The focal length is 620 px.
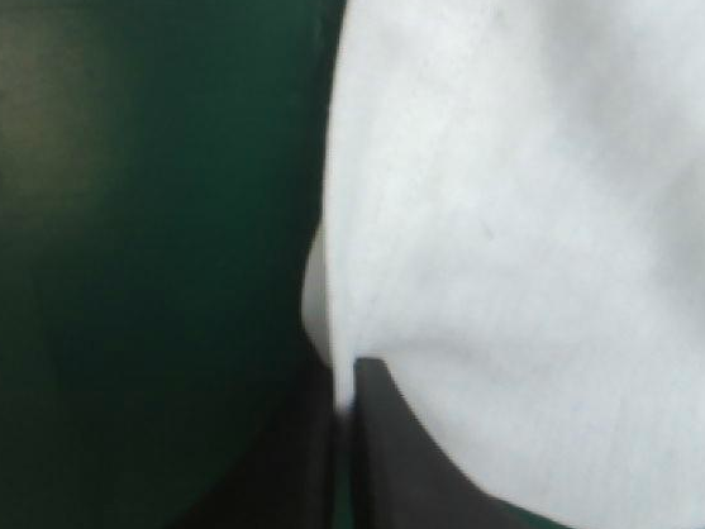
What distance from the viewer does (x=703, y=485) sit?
0.142m

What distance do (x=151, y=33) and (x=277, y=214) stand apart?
0.109 ft

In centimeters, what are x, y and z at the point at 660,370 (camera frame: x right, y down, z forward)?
(6.4, 2.2, 13.3)

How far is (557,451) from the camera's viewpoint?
134mm

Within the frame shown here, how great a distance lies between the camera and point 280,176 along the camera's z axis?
0.329 ft

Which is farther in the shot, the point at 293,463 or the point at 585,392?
the point at 585,392

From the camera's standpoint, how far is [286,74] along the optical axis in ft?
0.308

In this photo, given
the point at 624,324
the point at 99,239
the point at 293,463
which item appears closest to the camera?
the point at 293,463

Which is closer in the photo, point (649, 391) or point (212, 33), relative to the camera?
point (212, 33)

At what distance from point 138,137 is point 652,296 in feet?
0.334

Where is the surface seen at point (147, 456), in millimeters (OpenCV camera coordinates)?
(-39, 36, 120)

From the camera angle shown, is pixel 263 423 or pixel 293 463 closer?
pixel 293 463

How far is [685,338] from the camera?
0.132 metres

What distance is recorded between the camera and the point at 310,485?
0.252 ft

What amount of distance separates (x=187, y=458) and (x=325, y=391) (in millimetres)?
37

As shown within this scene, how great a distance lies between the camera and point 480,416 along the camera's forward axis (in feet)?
0.419

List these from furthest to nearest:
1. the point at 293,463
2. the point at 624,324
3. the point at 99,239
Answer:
the point at 624,324
the point at 99,239
the point at 293,463

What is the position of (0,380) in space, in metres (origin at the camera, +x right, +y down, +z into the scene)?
(-0.062, 0.020, 0.111)

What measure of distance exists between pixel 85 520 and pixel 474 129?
105mm

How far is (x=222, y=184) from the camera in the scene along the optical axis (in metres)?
0.100

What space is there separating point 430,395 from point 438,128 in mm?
52

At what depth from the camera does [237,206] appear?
0.333ft

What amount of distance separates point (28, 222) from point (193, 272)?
2.7cm
